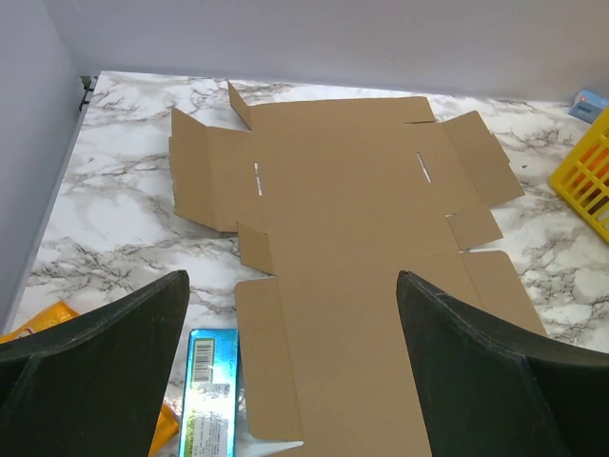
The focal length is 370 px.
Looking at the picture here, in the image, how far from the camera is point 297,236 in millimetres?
487

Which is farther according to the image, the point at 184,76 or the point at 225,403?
the point at 184,76

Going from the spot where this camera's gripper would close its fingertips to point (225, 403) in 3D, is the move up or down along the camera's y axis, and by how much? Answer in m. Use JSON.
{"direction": "down", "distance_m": 0.138}

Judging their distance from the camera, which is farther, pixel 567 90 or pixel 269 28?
pixel 567 90

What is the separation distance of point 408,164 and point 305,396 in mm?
371

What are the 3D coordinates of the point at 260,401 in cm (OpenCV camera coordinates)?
(-4.8, 17.2, 38.0)

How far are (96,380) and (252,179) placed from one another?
45.4 centimetres

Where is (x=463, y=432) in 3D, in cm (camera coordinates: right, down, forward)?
(3.7, 4.7, 8.7)

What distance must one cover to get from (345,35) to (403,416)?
540mm

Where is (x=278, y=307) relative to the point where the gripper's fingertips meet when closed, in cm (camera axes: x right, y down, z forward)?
(-2.7, 6.8, 28.6)

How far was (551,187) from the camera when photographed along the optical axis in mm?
590

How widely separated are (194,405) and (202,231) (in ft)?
0.694

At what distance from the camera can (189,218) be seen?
1.413 feet

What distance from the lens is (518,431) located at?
66 mm

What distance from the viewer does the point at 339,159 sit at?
0.565m

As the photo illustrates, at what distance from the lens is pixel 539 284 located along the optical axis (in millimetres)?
496

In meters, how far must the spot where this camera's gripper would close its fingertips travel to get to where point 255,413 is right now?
0.276

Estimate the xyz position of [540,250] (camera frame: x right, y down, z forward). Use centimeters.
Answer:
(33.2, 2.5, 52.4)

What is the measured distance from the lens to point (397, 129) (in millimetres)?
615

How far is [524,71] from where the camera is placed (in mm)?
656

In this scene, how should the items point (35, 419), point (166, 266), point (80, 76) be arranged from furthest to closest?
point (80, 76) → point (166, 266) → point (35, 419)

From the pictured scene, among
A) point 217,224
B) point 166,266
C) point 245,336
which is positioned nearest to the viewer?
point 245,336

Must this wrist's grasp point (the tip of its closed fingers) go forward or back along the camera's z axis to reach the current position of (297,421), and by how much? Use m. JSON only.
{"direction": "forward", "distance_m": 0.228}

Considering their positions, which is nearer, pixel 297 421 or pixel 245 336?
pixel 297 421

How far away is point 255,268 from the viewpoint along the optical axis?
430 millimetres

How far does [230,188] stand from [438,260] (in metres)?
0.296

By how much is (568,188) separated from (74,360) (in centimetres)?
66.1
